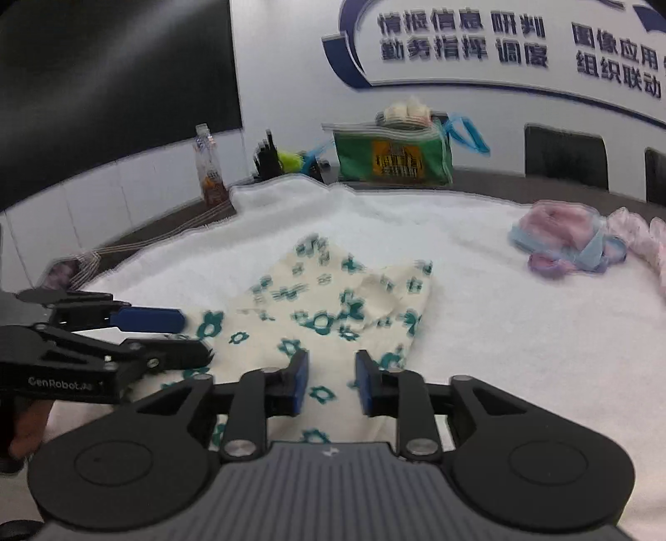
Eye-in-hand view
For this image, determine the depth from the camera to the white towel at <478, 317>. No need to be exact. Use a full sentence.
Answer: The z-distance from the camera to the white towel at <478, 317> is 0.25 m.
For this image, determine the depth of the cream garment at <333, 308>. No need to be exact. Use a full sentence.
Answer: The z-distance from the camera to the cream garment at <333, 308> is 0.24 m.
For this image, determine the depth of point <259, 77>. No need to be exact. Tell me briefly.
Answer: The z-distance from the camera to point <259, 77> is 2.43 m.
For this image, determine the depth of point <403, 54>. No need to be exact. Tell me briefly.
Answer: The z-distance from the camera to point <403, 54> is 2.05 m.
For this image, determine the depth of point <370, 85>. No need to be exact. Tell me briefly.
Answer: The z-distance from the camera to point <370, 85> is 2.32 m.
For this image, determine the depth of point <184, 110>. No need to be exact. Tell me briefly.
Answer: The z-distance from the camera to point <184, 110> is 1.88 m.
